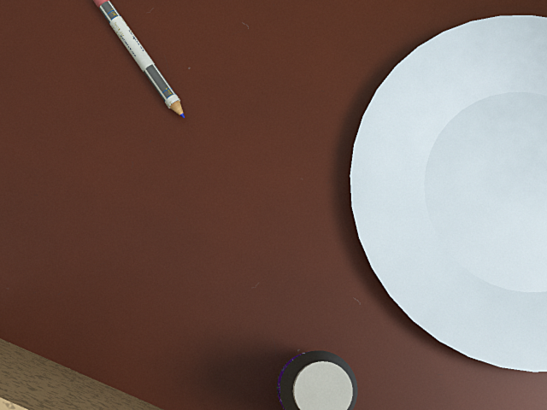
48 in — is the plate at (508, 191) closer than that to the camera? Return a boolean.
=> true
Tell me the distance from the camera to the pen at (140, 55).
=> approx. 21.2 in
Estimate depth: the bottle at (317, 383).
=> approx. 16.7 in
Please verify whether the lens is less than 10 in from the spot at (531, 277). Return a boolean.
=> false
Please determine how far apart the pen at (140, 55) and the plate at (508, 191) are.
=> approx. 10.0 in
